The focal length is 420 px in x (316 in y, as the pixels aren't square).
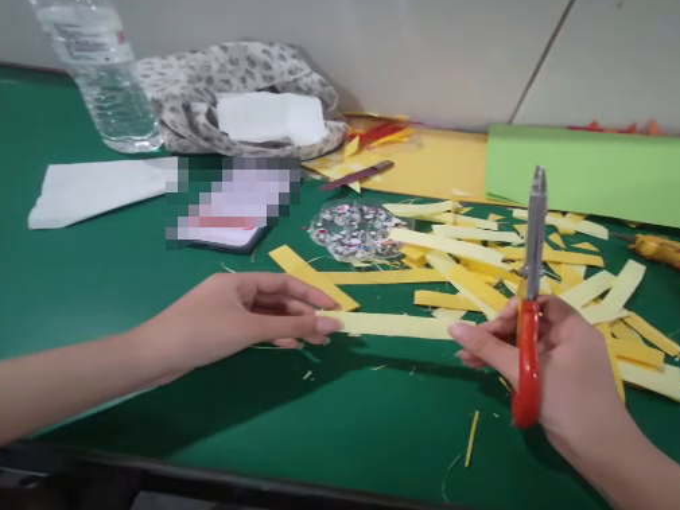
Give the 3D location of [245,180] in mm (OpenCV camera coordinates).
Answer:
(-92, -97, 430)

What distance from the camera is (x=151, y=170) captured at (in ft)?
1.52

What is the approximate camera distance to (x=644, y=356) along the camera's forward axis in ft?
1.00

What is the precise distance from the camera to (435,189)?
47.3cm

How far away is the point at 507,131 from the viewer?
22.31 inches

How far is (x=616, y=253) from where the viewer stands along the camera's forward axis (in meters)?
0.41

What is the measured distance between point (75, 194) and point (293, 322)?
306mm

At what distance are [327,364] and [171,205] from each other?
24.5 centimetres

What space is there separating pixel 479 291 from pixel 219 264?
0.23m

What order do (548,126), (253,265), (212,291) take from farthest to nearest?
(548,126), (253,265), (212,291)

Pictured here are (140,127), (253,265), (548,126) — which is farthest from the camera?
(548,126)

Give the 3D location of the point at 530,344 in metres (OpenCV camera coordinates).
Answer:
(0.099, 0.061, 0.210)

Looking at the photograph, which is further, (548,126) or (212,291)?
(548,126)

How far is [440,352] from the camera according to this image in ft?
1.01

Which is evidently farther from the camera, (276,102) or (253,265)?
(276,102)

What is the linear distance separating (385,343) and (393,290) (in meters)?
0.06

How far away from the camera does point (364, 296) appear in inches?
13.82

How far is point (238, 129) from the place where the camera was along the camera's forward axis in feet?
1.59

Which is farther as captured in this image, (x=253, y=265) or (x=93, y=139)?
(x=93, y=139)

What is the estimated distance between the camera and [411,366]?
29.9 cm

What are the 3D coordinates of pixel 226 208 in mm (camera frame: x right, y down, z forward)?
(-104, -57, 407)

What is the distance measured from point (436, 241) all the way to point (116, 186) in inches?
12.60

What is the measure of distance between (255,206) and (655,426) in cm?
39.8
